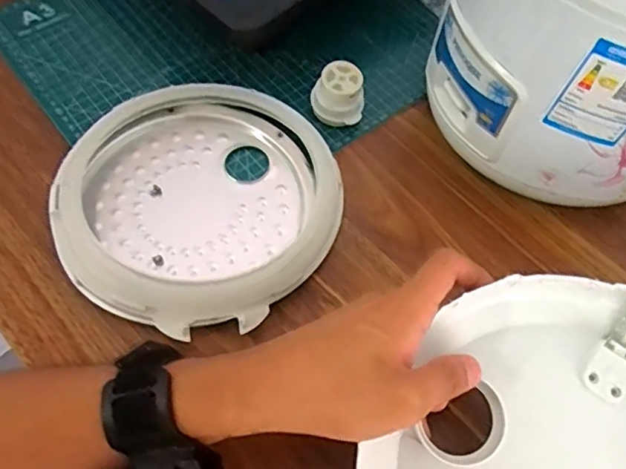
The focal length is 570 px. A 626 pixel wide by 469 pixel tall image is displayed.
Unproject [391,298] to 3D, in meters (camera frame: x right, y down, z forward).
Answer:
(0.040, 0.032, 0.286)

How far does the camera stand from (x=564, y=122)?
1.113ft

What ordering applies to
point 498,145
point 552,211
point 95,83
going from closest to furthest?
point 498,145 → point 552,211 → point 95,83

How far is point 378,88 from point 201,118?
14.9cm

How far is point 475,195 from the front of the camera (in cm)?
43.6

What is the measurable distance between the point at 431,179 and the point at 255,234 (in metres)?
0.144

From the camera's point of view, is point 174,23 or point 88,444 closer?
point 88,444

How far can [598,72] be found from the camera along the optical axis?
304mm

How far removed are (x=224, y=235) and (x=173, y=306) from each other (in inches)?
2.83

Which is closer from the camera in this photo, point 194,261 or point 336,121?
point 194,261

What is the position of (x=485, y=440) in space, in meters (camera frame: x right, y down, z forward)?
(0.093, 0.111, 0.305)

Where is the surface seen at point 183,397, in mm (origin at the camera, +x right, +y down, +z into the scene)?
(-61, 77, 267)

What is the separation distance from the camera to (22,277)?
1.250 ft

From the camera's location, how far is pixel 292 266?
1.184ft

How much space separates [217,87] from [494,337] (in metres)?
0.269

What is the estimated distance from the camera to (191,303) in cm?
34.9

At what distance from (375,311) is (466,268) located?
2.37 inches

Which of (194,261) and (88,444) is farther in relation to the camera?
(194,261)

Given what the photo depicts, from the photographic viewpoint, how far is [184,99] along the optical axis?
432mm

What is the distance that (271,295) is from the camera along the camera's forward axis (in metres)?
0.359

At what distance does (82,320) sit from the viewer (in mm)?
372

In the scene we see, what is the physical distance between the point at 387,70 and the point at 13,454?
390 millimetres

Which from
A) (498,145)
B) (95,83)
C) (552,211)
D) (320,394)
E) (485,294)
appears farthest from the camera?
(95,83)
